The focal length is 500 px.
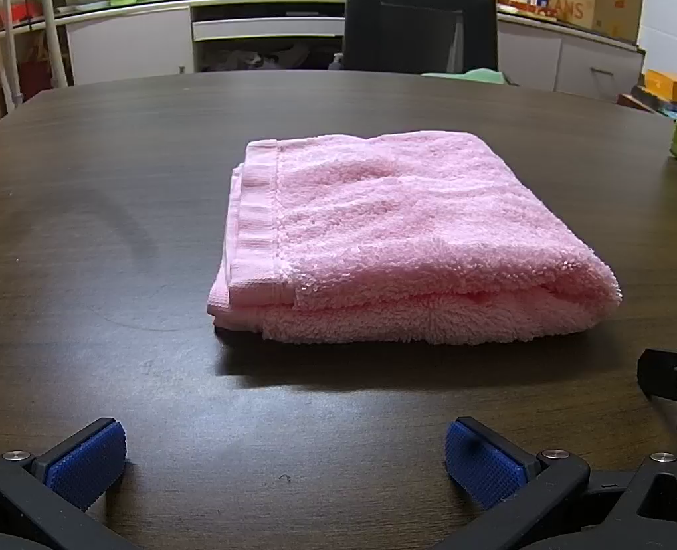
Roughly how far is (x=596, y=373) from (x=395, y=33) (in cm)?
133.2

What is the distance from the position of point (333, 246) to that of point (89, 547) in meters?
0.160

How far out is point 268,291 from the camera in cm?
17.4

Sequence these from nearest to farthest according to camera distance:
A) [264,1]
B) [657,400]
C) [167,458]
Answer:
[167,458] < [657,400] < [264,1]

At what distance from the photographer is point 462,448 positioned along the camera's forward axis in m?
0.133

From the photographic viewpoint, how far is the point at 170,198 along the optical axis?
286mm

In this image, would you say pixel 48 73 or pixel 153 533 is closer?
pixel 153 533

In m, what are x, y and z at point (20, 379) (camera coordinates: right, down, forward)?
(-0.123, 0.039, 0.160)

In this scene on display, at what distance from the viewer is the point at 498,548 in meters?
0.065

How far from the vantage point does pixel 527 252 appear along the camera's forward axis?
0.191 meters

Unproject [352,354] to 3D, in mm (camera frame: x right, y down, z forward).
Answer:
(5, 30, 187)

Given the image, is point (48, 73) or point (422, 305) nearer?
point (422, 305)

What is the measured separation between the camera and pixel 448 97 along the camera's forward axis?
53.0 centimetres

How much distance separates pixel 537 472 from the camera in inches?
3.77

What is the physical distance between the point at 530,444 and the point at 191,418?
0.117 meters

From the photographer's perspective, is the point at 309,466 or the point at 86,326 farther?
the point at 86,326

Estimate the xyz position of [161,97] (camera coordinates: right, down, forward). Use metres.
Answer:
(-0.186, -0.195, 0.486)

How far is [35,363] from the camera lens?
16.8 cm

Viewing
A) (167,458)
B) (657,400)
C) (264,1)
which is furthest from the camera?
(264,1)

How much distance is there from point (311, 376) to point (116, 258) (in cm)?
12.4

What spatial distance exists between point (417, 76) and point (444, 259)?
0.503 m

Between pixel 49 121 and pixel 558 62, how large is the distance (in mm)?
1682

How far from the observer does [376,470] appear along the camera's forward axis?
0.473 feet
